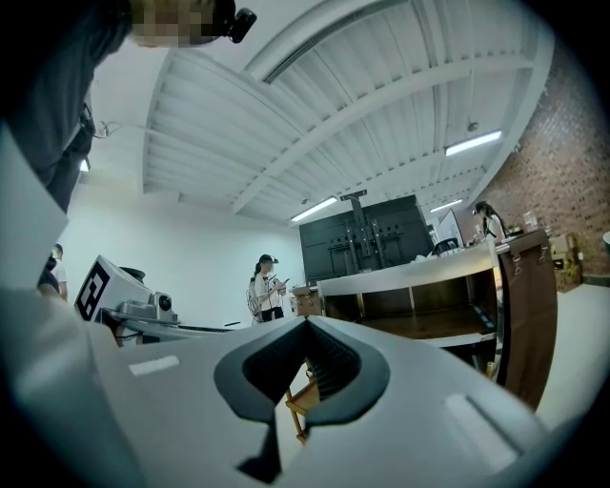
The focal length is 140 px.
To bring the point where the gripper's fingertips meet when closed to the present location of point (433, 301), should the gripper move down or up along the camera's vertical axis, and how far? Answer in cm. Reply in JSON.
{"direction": "down", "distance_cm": 28.6}

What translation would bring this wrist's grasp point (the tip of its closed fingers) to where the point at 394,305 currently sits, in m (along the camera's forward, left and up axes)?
(0.708, -0.577, -0.349)

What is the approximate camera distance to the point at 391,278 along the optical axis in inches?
19.05

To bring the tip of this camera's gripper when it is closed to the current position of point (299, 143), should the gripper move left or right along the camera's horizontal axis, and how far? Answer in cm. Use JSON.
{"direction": "left", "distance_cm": 8.5}

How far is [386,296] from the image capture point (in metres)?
0.858

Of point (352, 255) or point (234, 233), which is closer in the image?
point (352, 255)

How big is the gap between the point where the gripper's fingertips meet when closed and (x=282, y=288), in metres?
1.782

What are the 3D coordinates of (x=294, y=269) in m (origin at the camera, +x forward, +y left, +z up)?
(3.625, 0.297, -0.647)

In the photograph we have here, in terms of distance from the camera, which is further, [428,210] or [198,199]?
[428,210]

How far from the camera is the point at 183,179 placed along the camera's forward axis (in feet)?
5.940

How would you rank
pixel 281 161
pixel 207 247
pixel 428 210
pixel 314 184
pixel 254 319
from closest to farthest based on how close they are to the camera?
pixel 254 319 < pixel 281 161 < pixel 207 247 < pixel 314 184 < pixel 428 210

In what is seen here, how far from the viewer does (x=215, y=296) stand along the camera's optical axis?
85.17 inches

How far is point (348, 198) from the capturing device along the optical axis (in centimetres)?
126.8

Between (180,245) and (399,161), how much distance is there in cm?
425.8

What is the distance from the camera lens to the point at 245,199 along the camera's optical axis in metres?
2.486

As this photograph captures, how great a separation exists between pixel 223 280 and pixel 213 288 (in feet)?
0.762

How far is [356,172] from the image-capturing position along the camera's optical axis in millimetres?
2532

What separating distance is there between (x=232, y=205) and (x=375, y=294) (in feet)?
9.865

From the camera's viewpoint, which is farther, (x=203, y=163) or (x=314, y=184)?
(x=314, y=184)

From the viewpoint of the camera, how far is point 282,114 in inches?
53.69

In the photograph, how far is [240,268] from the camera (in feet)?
8.680

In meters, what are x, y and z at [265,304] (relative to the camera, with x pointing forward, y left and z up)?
(1.626, 0.496, -0.731)

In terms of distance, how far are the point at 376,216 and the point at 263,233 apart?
103.25 inches

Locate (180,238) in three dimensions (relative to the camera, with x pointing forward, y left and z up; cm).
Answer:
(198.9, 214.0, 8.8)

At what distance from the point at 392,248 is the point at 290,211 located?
278.8 centimetres

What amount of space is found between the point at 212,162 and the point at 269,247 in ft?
6.779

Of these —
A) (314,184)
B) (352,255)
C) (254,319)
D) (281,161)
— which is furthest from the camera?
(314,184)
